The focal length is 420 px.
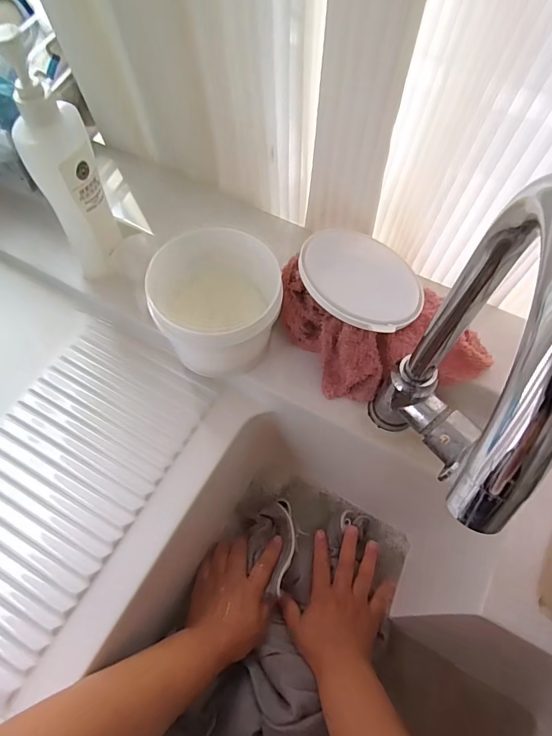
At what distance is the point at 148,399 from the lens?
1.570ft

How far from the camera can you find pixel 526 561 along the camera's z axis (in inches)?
13.67

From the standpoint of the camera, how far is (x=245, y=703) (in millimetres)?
426

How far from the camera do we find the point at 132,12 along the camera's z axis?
1.315 ft

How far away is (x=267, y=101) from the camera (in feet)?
1.337

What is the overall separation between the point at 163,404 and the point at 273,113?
308 millimetres

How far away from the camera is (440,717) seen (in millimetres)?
466

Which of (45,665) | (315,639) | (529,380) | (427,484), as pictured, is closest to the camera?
(529,380)

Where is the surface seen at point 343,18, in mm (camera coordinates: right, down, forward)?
(46, -239, 318)

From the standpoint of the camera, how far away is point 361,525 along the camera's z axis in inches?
21.12

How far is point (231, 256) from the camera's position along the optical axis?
1.509ft

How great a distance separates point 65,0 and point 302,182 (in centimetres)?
27.2

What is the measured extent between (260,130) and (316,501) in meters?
0.430

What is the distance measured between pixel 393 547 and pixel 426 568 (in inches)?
2.38

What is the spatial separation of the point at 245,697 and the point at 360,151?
0.559 m

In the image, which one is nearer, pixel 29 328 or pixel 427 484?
pixel 427 484

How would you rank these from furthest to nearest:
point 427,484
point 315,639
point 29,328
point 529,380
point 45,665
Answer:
point 29,328
point 427,484
point 315,639
point 45,665
point 529,380

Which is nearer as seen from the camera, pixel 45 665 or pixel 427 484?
pixel 45 665

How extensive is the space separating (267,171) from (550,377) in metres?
0.416

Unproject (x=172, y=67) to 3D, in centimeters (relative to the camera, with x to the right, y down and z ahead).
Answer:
(-10.2, -29.1, 43.8)

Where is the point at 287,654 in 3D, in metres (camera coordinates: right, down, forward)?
(0.013, 0.321, 0.449)

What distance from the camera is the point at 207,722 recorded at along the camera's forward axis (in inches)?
17.10

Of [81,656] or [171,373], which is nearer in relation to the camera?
[81,656]
